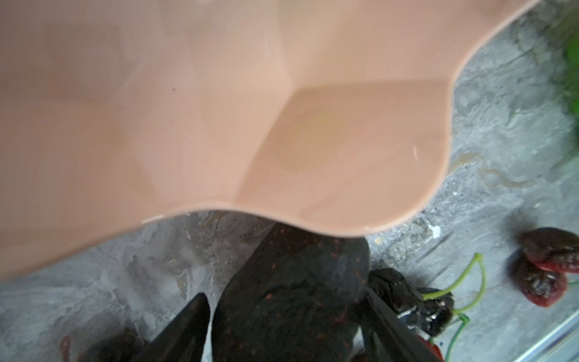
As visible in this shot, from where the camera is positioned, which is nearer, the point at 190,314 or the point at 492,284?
the point at 190,314

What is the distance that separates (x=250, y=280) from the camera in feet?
0.28

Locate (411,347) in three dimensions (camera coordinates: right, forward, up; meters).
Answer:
(0.039, 0.062, -0.046)

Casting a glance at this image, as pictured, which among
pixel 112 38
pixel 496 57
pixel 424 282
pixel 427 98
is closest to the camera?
pixel 427 98

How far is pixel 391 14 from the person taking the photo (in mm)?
69

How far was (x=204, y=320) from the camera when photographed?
0.09m

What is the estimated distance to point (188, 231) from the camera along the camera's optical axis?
4.40 inches

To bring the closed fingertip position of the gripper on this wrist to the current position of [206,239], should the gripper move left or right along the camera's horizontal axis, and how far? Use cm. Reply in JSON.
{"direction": "left", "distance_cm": 4.3}

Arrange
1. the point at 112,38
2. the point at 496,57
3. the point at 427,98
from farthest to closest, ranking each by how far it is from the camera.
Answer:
the point at 496,57 → the point at 112,38 → the point at 427,98

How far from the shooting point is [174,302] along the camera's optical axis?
11.9cm

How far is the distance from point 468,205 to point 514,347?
0.428ft

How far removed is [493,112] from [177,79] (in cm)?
17.0

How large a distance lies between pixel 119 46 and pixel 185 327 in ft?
0.33

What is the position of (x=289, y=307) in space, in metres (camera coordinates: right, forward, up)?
(0.002, 0.075, -0.042)

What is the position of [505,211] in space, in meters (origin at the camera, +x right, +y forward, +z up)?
(0.147, 0.135, -0.015)

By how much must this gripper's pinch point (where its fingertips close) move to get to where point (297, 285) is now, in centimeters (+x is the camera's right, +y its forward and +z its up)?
(0.6, -1.6, 1.6)

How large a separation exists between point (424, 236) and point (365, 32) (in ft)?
0.39

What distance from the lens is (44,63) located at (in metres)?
0.07

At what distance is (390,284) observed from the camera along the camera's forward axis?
0.376ft

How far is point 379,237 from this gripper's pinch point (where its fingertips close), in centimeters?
7.2

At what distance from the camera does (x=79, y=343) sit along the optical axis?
4.61 inches

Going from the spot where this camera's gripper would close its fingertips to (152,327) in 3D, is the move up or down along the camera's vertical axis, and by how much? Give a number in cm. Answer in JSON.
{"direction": "down", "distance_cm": 2.7}

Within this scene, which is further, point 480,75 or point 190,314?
point 480,75

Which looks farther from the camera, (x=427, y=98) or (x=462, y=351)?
(x=462, y=351)

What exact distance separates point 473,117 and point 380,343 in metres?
0.13

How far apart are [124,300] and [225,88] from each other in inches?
4.86

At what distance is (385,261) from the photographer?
0.13 m
